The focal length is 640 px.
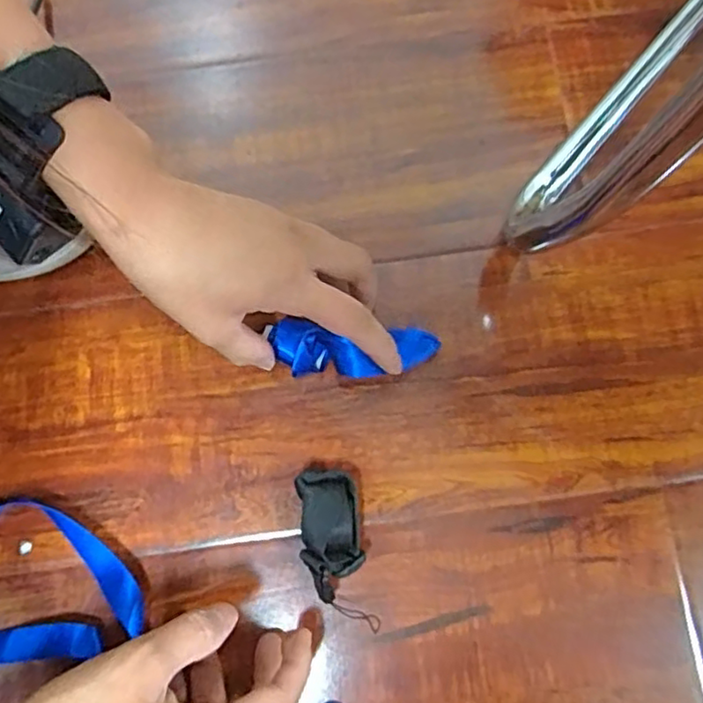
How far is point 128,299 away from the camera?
14.89 inches

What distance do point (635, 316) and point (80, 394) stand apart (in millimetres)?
322

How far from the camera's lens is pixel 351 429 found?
360mm

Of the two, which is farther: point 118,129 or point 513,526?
point 513,526

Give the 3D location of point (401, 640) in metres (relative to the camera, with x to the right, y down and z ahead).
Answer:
(0.026, 0.151, 0.336)

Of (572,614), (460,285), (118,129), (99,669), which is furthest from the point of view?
(460,285)

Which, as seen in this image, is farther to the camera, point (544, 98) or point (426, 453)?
point (544, 98)

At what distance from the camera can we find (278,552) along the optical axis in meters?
0.348

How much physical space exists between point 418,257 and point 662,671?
0.256 metres

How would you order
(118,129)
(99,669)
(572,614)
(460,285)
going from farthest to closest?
(460,285) > (572,614) > (118,129) > (99,669)

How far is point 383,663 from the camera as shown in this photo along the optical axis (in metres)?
0.334

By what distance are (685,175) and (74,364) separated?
15.00 inches

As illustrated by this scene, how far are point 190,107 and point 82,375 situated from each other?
0.592 feet

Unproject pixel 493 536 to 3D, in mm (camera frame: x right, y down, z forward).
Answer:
(77, 100, 347)

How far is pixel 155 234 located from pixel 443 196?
0.189 meters

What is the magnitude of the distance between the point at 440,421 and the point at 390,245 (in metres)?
0.109

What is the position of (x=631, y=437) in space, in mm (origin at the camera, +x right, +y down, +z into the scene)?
(156, 48, 357)

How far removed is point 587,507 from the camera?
35.0 centimetres

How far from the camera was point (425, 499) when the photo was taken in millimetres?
351

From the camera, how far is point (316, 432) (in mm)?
360

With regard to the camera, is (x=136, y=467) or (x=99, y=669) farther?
(x=136, y=467)

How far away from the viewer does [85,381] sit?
0.368m

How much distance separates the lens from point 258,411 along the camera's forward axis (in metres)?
0.364
